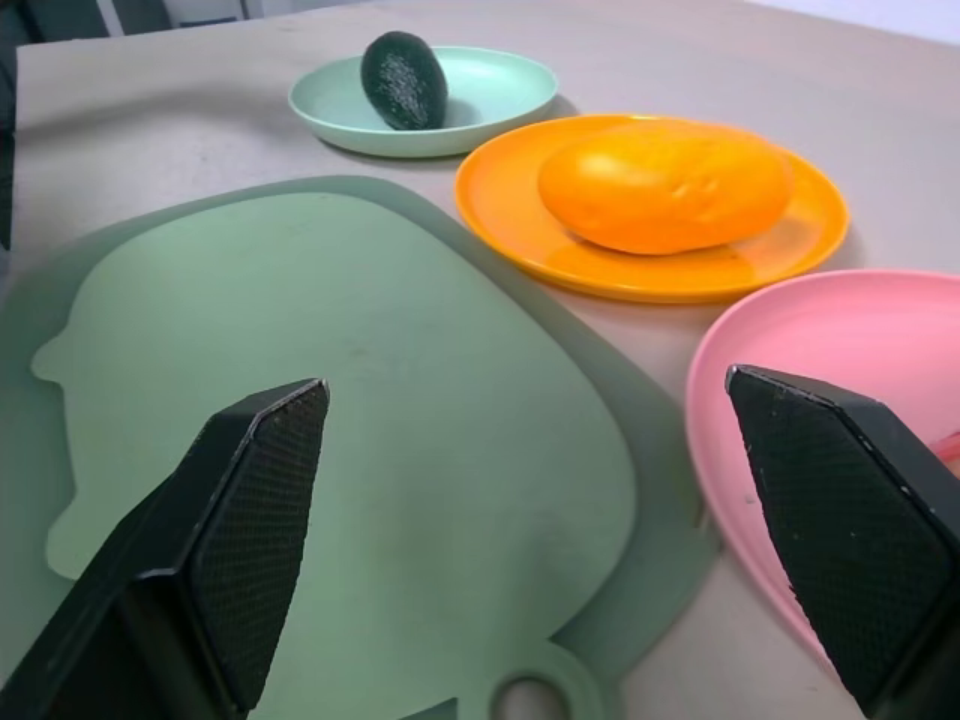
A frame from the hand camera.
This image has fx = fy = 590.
The estimated width of the mango is 0.060 meters.
From the lens, the mango is about 0.244 meters away.
The camera sees the avocado at a depth of 0.369 meters.
